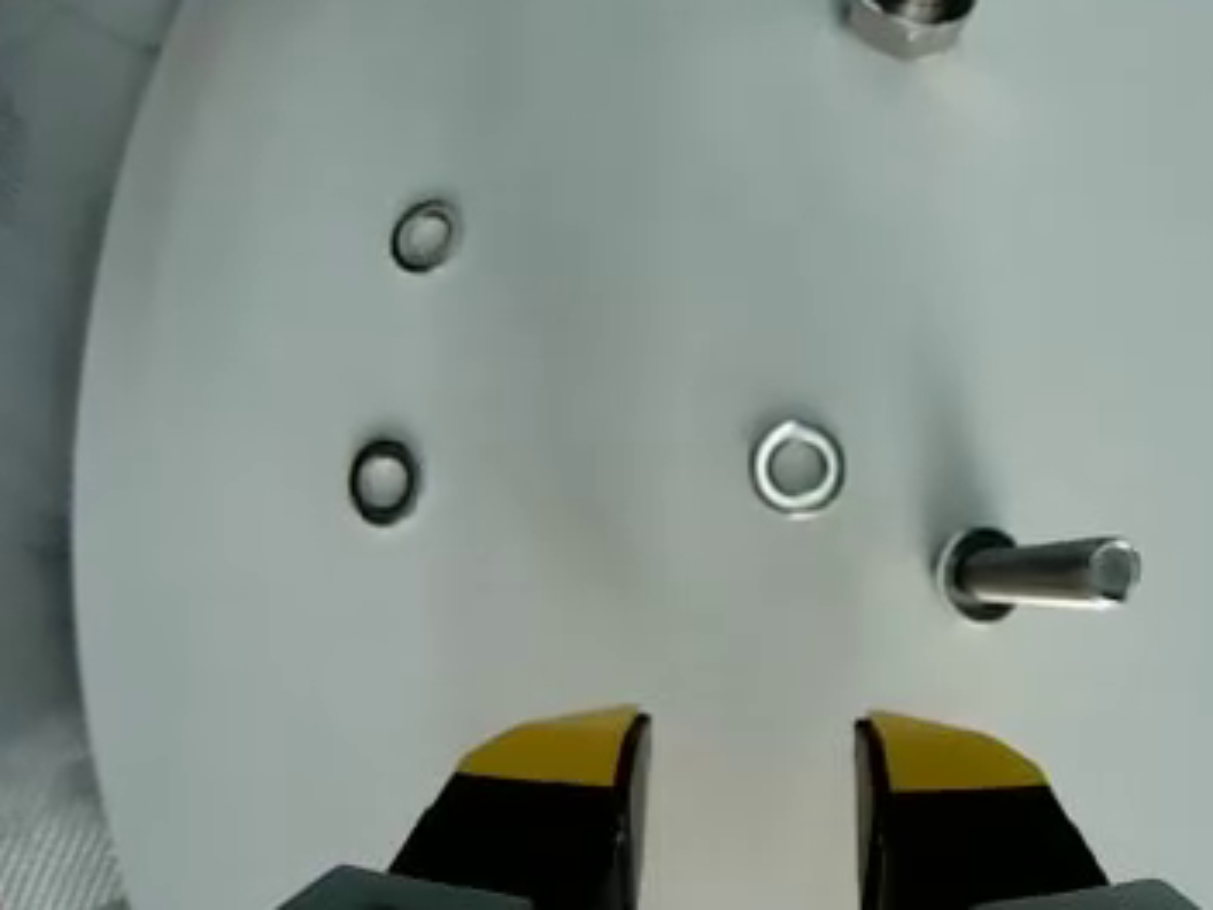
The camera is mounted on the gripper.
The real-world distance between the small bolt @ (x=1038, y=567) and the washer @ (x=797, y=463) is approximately two inches.
